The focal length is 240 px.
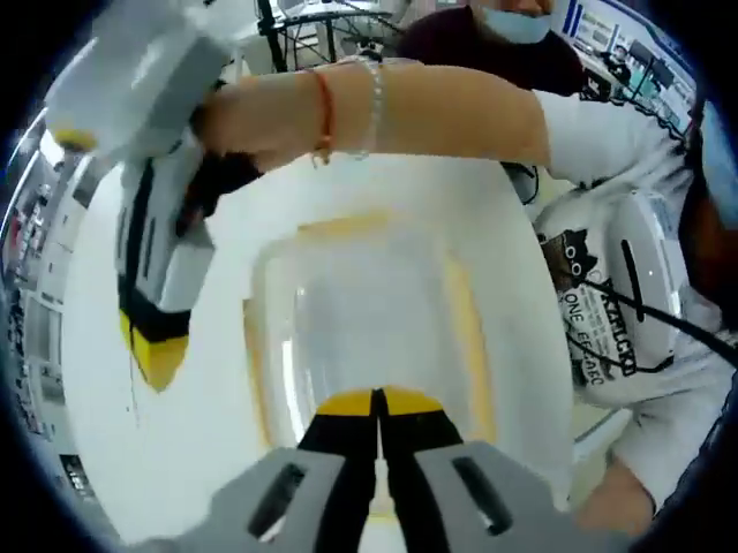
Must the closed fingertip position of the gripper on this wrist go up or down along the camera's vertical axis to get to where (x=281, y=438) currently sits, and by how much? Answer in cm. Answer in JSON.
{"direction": "down", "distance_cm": 10.1}

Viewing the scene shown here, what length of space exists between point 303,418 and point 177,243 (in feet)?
0.600

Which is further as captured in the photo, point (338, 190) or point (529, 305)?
point (338, 190)

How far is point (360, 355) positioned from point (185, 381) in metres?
0.210

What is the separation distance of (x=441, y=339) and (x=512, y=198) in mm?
192

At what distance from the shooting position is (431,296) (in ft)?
0.715

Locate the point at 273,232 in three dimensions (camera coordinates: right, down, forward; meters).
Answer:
(-0.112, -0.048, 0.249)

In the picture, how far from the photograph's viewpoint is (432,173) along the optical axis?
0.267 m

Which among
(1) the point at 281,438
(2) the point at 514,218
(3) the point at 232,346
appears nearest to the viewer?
(1) the point at 281,438

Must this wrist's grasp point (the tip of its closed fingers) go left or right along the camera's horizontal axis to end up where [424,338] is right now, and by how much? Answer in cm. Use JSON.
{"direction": "right", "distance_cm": 4.6}

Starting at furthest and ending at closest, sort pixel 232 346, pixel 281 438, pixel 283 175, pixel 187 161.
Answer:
pixel 283 175
pixel 232 346
pixel 281 438
pixel 187 161

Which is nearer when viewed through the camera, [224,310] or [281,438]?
[281,438]

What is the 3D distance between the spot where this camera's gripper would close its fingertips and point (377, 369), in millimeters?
80

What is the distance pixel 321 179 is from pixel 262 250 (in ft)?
0.358

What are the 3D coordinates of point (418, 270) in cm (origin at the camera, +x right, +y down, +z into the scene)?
(4.0, -0.5, 22.7)

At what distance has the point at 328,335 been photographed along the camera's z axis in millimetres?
209

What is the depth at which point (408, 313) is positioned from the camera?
0.700 feet

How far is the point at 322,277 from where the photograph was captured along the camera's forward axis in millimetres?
229

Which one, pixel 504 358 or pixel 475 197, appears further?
pixel 475 197

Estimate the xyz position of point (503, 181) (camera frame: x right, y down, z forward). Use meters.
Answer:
(0.163, -0.120, 0.262)

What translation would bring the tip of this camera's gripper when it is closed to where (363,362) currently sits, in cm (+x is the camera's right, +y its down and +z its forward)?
(-0.8, 2.4, 7.6)

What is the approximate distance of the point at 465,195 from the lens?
25.5 centimetres

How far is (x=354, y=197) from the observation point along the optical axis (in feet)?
0.848

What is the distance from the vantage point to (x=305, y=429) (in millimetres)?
180

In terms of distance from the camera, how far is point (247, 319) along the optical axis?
217 mm

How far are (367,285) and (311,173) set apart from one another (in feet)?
0.528

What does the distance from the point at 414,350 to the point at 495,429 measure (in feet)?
0.370
